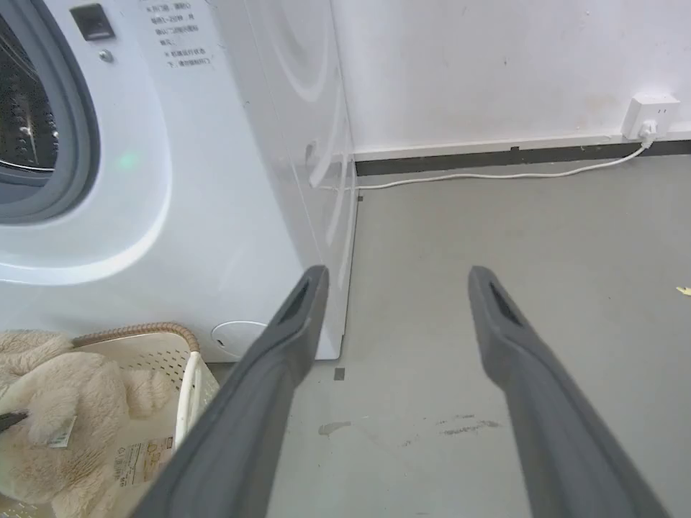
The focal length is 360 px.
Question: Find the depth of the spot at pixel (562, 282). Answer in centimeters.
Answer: 64.1

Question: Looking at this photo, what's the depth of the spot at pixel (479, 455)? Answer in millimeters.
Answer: 462

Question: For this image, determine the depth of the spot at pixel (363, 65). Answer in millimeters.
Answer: 858

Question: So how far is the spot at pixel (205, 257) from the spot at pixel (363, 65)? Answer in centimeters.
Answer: 65.6

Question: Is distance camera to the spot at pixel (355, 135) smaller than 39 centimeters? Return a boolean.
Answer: false

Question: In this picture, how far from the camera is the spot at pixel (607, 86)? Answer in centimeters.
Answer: 81.1

